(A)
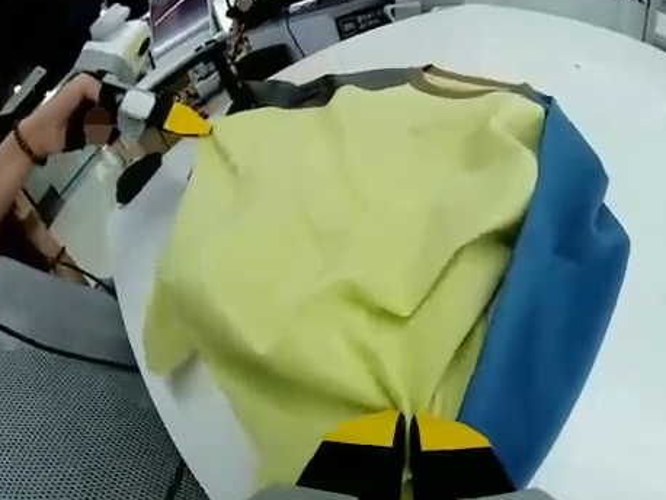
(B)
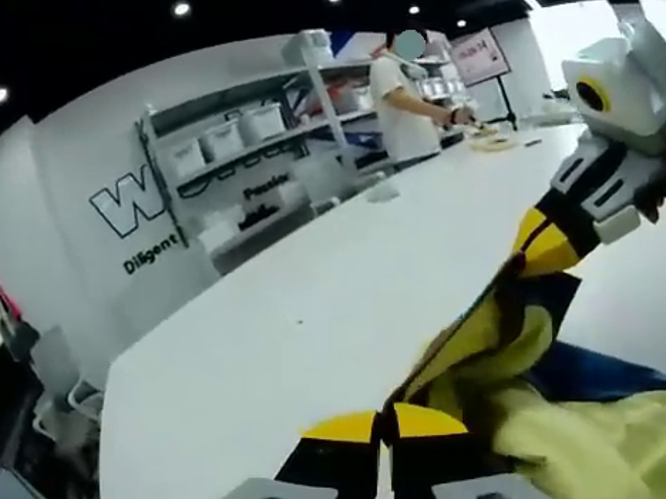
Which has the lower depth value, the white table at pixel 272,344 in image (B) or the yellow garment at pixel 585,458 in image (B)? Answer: yellow garment
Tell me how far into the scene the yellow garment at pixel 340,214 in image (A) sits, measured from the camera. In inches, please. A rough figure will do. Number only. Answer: 7
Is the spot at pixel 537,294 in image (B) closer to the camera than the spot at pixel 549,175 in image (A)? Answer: No
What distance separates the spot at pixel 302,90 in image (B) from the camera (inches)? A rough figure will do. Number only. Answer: 123
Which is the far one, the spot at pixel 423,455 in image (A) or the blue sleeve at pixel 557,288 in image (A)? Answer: blue sleeve at pixel 557,288 in image (A)
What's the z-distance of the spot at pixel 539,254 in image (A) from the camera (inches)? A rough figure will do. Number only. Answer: 4
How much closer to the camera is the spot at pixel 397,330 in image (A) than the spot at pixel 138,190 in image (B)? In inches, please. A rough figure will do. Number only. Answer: 81
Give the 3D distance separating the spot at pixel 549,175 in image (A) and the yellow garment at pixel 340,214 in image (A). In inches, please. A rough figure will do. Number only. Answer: 5
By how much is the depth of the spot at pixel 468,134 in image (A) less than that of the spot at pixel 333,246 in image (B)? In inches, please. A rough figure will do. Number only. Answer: 23
